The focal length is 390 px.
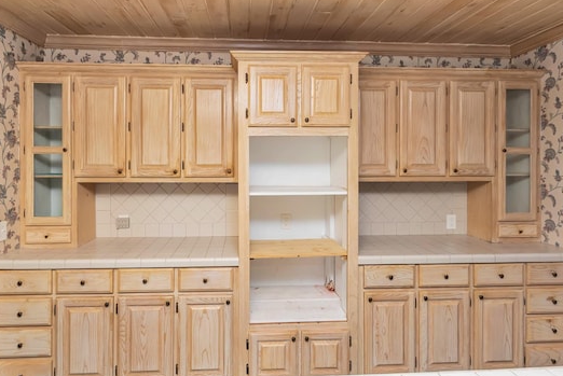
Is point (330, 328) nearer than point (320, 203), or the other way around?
point (330, 328)

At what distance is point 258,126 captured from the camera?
7.73ft

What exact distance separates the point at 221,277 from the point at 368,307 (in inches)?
37.4

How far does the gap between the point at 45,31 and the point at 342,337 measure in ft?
9.58

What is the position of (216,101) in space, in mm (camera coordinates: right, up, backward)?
(-456, 599, -2660)

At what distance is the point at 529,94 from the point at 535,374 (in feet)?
7.89

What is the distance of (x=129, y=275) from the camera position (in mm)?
2311

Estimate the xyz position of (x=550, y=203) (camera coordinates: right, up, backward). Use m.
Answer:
(1.91, -0.11, -2.85)

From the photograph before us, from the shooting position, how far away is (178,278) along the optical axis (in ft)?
7.69

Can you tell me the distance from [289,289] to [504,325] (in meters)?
1.42

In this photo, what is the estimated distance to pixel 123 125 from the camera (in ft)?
8.50

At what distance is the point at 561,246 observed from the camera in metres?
2.76

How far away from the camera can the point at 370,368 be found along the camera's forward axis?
2.48 metres

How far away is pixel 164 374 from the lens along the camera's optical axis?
92.4 inches

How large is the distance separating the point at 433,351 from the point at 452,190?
133cm

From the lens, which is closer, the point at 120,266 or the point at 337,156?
the point at 120,266

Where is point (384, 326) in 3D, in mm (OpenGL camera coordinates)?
(652, -887, -2493)

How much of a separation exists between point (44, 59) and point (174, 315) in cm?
214

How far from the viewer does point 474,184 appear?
10.3 feet

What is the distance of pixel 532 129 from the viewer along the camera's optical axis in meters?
2.92

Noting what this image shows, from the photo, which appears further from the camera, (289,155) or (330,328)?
(289,155)
